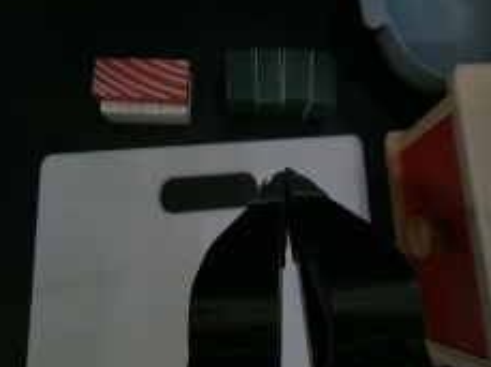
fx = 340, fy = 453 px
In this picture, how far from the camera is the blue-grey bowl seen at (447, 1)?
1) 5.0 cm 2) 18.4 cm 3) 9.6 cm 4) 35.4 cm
4
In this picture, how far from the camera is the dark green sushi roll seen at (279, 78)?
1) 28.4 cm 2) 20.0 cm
1
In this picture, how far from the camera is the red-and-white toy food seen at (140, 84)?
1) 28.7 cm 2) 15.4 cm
1
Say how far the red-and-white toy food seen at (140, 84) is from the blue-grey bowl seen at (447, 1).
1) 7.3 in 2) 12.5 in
2
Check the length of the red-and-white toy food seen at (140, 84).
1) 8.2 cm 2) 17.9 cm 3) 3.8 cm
1
